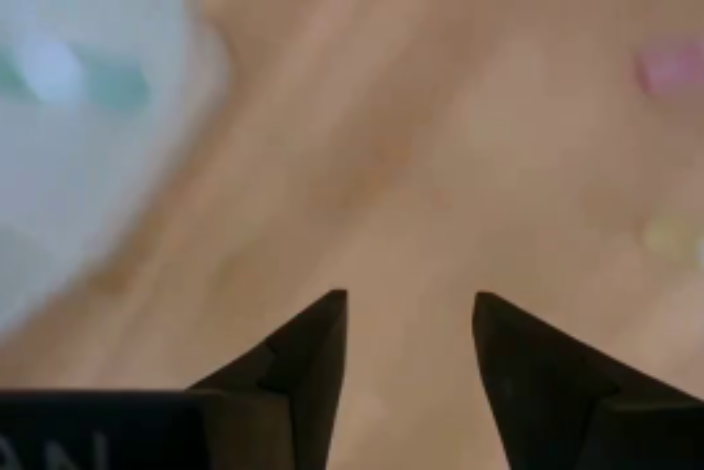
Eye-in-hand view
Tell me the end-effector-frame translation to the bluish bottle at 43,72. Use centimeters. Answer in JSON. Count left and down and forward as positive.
{"left_cm": 20.4, "down_cm": -6.4, "forward_cm": 16.5}
